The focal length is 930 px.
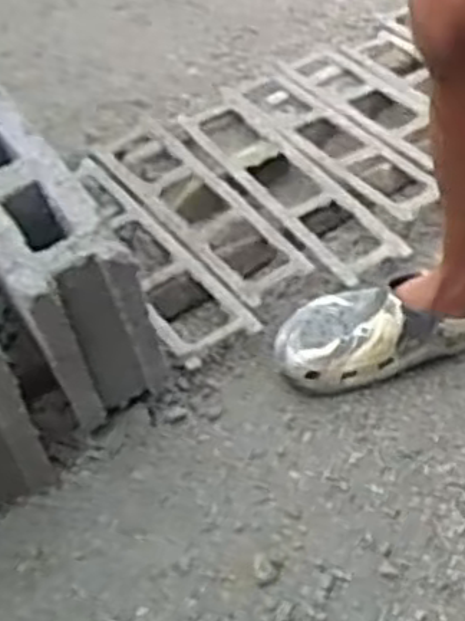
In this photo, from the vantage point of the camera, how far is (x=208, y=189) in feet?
3.883

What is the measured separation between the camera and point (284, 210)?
1125 millimetres

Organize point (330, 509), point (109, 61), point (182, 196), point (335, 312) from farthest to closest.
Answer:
point (109, 61)
point (182, 196)
point (335, 312)
point (330, 509)

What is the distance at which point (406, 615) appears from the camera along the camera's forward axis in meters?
0.791

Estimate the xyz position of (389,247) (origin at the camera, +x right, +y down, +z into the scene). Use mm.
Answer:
(179, -71, 1045)

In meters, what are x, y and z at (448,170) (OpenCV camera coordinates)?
(0.168, -0.109, 0.709)

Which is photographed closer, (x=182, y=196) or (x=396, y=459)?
(x=396, y=459)

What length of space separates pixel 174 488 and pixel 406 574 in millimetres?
235

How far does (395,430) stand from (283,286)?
218 millimetres

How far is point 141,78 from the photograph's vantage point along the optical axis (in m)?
1.438

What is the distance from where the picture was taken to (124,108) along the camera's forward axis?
1379 millimetres

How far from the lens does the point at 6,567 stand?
0.869m

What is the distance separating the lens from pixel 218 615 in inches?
31.86

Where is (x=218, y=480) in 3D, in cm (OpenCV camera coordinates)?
(-1.2, 16.2, 90.5)

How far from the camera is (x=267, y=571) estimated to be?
0.831m

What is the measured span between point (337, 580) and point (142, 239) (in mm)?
464

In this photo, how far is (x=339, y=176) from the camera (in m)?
1.146

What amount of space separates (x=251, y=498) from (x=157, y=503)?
8.9 cm

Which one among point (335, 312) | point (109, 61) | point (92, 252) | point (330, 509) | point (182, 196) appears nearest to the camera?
point (92, 252)

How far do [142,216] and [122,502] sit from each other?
0.372 metres

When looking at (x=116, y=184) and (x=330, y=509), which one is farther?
(x=116, y=184)

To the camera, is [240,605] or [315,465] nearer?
[240,605]

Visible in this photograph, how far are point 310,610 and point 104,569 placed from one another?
188mm
